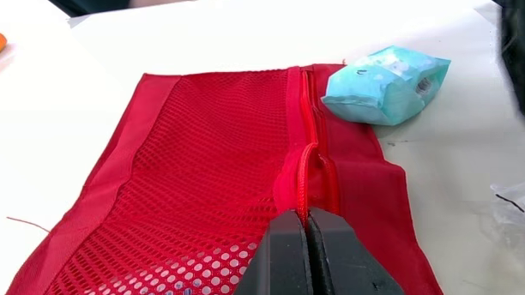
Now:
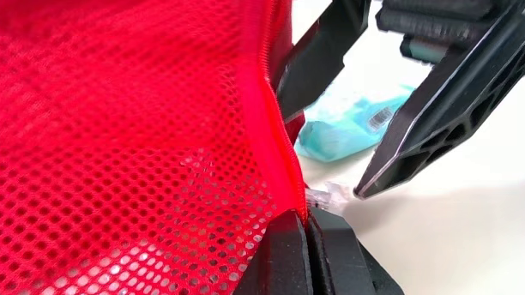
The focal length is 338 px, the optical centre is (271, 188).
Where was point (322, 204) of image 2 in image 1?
hidden
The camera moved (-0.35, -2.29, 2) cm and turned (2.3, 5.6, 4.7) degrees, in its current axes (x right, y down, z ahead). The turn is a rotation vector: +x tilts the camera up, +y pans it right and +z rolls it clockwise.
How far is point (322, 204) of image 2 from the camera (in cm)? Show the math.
In image 1: hidden, so can't triangulate
Depth ≈ 18.4 cm
